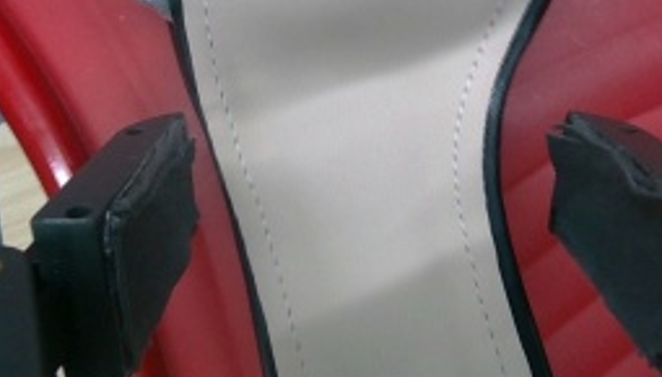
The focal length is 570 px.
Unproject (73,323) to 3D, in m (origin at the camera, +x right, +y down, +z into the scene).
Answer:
(-0.033, 0.017, 0.073)

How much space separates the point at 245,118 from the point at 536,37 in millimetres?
69

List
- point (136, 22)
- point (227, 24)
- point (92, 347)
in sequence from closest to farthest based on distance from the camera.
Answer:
point (92, 347), point (227, 24), point (136, 22)

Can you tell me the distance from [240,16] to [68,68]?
47 millimetres

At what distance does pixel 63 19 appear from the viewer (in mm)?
125

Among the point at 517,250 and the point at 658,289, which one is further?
the point at 517,250

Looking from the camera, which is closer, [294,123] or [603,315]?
[294,123]

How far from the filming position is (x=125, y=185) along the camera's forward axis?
79mm

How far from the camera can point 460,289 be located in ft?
0.372

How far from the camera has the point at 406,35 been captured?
0.110m

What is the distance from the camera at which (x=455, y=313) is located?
114 millimetres

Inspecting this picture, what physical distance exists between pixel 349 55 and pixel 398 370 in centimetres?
6.3

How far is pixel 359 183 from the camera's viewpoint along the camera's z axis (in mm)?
113

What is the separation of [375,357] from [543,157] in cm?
6.1

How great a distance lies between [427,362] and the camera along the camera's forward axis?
0.115 meters

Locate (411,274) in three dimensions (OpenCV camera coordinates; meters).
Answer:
(0.016, 0.017, 0.114)

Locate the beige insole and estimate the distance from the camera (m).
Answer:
[356, 110], 0.112 m

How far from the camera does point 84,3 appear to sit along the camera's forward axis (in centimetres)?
12.5
